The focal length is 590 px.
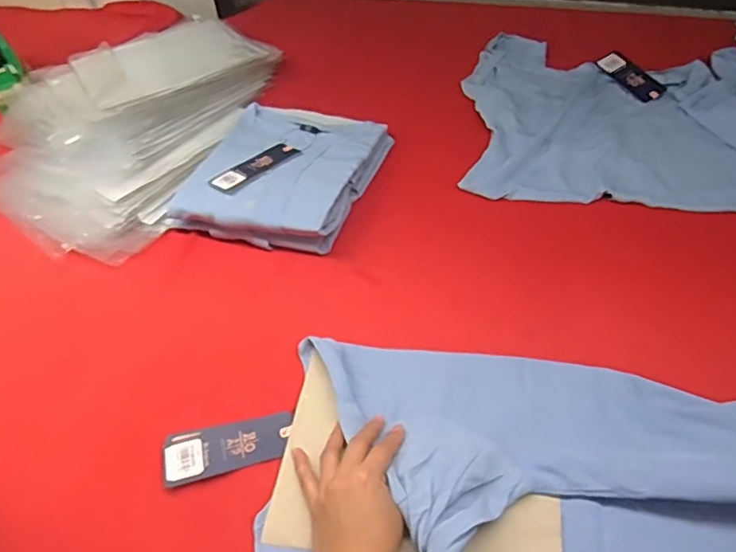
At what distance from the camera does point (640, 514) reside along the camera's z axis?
0.48m

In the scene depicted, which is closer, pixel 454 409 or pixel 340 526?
pixel 340 526

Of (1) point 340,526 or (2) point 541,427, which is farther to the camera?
(2) point 541,427

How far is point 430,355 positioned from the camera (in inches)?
23.57

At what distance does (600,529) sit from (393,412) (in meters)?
0.21

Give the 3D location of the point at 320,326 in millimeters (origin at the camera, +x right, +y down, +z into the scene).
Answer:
(-52, 57, 664)

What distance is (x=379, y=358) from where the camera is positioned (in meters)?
0.61

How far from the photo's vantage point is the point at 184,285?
0.71 meters

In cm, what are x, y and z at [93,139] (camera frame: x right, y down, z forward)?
(-38.0, -19.0, 84.7)

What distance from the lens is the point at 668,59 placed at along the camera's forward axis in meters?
0.97

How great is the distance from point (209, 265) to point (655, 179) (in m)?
0.57

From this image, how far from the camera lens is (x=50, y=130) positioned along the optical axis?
2.830 ft

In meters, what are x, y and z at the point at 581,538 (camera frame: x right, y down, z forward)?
(0.176, 0.215, 0.476)

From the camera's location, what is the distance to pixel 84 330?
67.9 cm

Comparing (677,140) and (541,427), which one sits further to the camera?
(677,140)

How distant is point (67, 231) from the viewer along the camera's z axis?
2.581ft

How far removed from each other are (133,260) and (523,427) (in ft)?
1.66

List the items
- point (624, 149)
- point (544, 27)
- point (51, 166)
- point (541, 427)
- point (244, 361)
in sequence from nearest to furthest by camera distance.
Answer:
point (541, 427) < point (244, 361) < point (624, 149) < point (51, 166) < point (544, 27)

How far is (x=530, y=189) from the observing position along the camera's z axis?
0.75 m

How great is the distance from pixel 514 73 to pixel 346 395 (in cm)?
63.4

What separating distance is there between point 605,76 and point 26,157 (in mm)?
881

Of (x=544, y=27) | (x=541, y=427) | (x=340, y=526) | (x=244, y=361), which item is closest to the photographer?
(x=340, y=526)

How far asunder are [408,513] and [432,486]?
0.111ft
